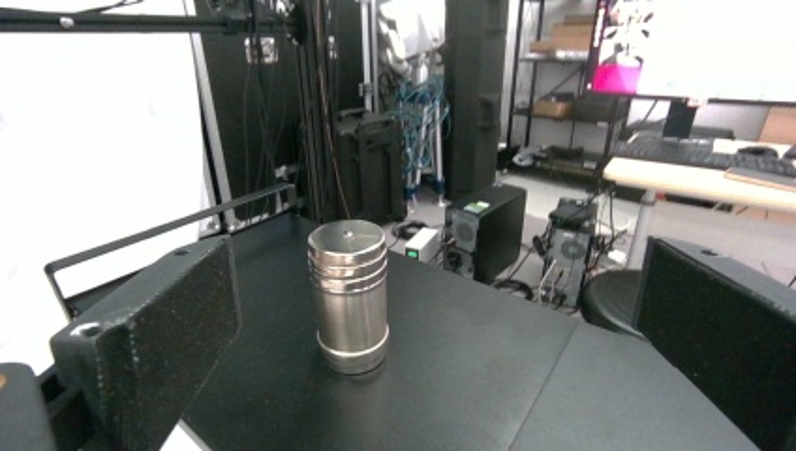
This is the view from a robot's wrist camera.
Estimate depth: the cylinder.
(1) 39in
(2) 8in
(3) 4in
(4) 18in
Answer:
2
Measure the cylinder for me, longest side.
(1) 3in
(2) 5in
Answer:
1
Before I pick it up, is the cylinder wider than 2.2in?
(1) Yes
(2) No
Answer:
2
